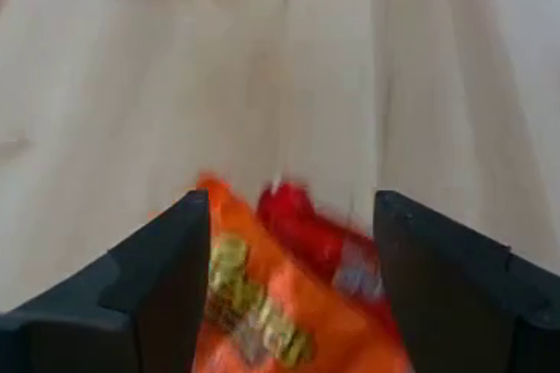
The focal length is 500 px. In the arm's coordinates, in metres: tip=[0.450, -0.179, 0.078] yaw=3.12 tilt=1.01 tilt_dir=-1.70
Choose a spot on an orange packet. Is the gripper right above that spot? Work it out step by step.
Orange packet: at (286, 341)
Going straight down, the gripper lands at: (254, 287)
Gap right in the image ≈ 0.010 m
Gap up in the image ≈ -0.015 m
Image right, in the arm's axes = (cos(yaw), sin(yaw)) = (cos(3.12), sin(3.12)) = (-1.000, 0.022)
Image up, in the arm's axes = (-sin(yaw), cos(yaw)) = (-0.022, -1.000)
Move = gap right * image right + gap up * image up = 0.010 * (-1.000, 0.022) + (-0.015) * (-0.022, -1.000) = (-0.010, 0.015) m
Target = tip + move = (0.450, -0.179) + (-0.010, 0.015) = (0.440, -0.164) m
Distance to move = sqrt((-0.010)^2 + 0.015^2) = 0.018 m
Lined up (within 0.02 m)? 0.018 < 0.02, so yes
